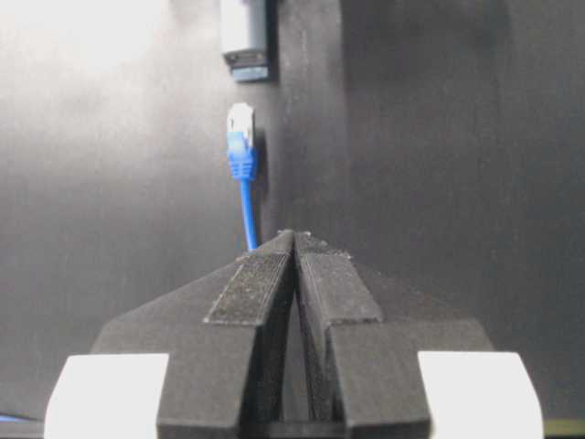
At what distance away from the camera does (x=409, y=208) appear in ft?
0.957

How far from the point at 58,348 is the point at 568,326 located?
0.244 m

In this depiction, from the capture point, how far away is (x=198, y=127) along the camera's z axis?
304 mm

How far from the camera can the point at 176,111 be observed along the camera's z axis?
0.306 m

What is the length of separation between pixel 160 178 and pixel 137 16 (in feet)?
0.297

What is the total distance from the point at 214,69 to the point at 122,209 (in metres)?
0.087

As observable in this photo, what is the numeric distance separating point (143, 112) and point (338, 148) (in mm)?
103

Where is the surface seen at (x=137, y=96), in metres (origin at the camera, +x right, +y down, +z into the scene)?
(-0.078, -0.068, 0.309)

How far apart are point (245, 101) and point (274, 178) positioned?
0.143ft

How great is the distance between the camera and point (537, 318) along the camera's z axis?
280 millimetres

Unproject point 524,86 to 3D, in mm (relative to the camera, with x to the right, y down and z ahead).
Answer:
(119, -71, 300)

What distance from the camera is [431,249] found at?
0.288 meters

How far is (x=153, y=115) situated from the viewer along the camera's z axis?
12.07 inches

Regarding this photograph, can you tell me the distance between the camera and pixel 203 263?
29.3 centimetres

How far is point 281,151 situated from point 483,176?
3.97 inches

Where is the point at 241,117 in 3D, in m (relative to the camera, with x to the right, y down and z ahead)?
(-0.023, -0.055, 0.296)

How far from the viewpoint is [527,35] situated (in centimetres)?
30.4

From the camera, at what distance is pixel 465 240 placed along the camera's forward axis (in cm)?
28.8
